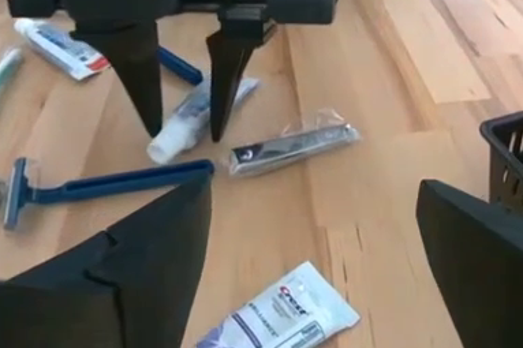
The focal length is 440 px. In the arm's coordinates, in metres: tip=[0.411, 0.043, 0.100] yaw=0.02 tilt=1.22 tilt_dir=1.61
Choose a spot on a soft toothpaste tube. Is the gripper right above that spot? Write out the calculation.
Soft toothpaste tube: at (299, 313)
Spot straight below the gripper: below the picture
Error right in the picture ≈ -0.008 m
Error up in the picture ≈ 0.019 m
Picture right, in the arm's axes = (cos(yaw), sin(yaw)) = (cos(0.02), sin(0.02)) = (1.000, 0.020)
Picture up, in the arm's axes = (-sin(yaw), cos(yaw)) = (-0.020, 1.000)
Move = error right × picture right + error up × picture up = -0.008 × (1.000, 0.020) + 0.019 × (-0.020, 1.000) = (-0.008, 0.019) m
Target = tip + move = (0.411, 0.043) + (-0.008, 0.019) = (0.403, 0.062) m
Distance to move = √((-0.008)² + 0.019²) = 0.021 m
Lined up (within 0.02 m)? 0.021 ≥ 0.02, so no
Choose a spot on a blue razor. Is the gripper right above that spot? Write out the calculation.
Blue razor: at (89, 189)
Spot straight below the gripper: below the picture
Error right in the picture ≈ -0.125 m
Error up in the picture ≈ 0.094 m
Picture right, in the arm's axes = (cos(yaw), sin(yaw)) = (cos(0.02), sin(0.02)) = (1.000, 0.020)
Picture up, in the arm's axes = (-sin(yaw), cos(yaw)) = (-0.020, 1.000)
Move = error right × picture right + error up × picture up = -0.125 × (1.000, 0.020) + 0.094 × (-0.020, 1.000) = (-0.127, 0.091) m
Target = tip + move = (0.411, 0.043) + (-0.127, 0.091) = (0.284, 0.134) m
Distance to move = √((-0.127)² + 0.091²) = 0.156 m
Lined up (within 0.02 m)? 0.156 ≥ 0.02, so no
